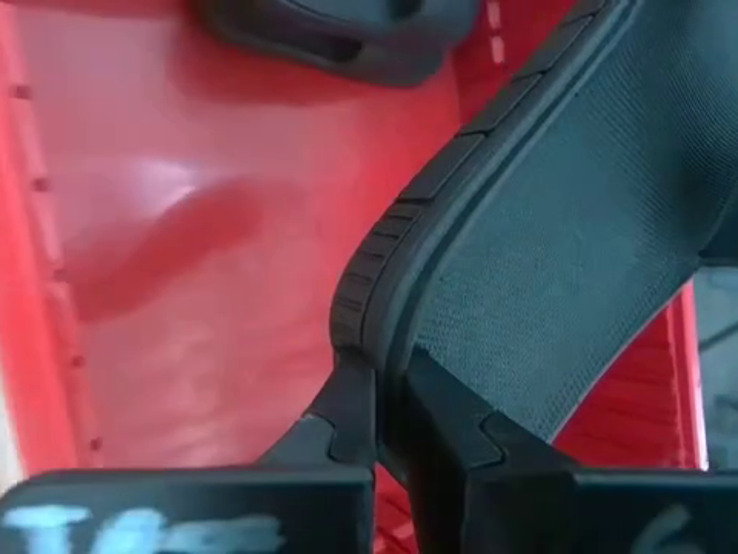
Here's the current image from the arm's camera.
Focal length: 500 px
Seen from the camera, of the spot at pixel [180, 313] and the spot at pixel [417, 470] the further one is the spot at pixel [180, 313].
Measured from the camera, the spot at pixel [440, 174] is 12.0 cm away.
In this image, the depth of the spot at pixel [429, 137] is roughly 51.4 cm.
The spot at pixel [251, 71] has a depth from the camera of 41.3 cm.
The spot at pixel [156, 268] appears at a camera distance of 37.0 cm.
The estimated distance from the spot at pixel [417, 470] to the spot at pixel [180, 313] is 34.0 cm.
